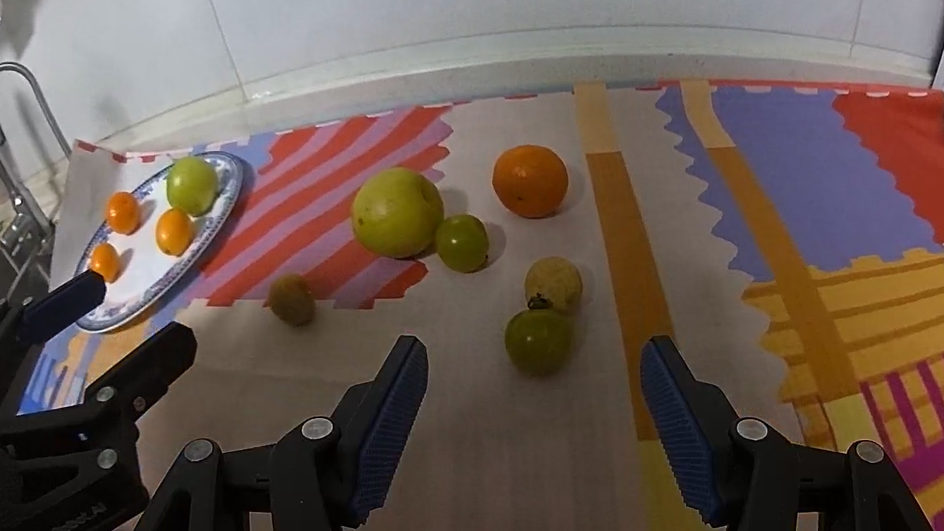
Give me the depth of the orange seen at 529,175. In centimetres, please. 23.1 centimeters
Give your best guess for how wide the orange seen at 529,175 is. In centimetres, please. 4.1 centimeters
Straight-line distance, the orange seen at 529,175 to the big yellow-green fruit seen at 395,210? In centimetres, please. 7.2 centimeters
